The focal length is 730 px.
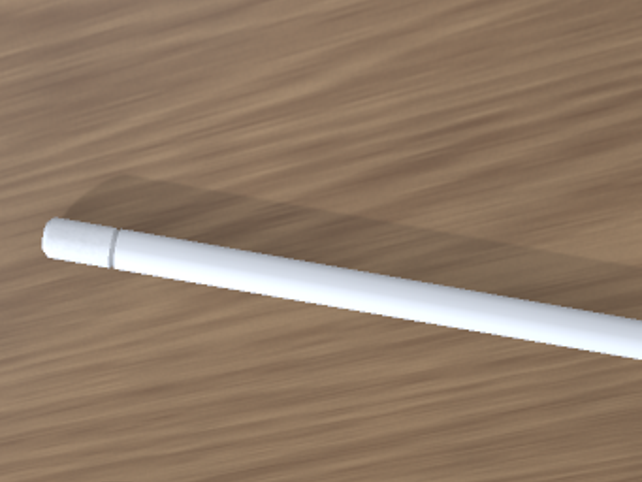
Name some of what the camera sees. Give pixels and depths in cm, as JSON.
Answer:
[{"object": "pen", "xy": [362, 290], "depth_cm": 14.3}]

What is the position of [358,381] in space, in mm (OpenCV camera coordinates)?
(8, 31, 161)

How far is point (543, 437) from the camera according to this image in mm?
170

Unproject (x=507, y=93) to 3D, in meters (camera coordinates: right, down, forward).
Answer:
(0.032, -0.026, 0.136)

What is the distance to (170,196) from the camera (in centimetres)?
14.1

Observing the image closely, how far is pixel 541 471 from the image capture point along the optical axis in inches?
6.87

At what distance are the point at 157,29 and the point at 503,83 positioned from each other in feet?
0.200

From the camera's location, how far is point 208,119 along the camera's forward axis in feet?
0.442

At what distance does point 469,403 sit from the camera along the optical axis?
0.541 ft

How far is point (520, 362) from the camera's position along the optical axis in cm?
16.1

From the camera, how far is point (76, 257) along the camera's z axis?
0.449 ft

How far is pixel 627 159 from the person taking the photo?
14.2 cm
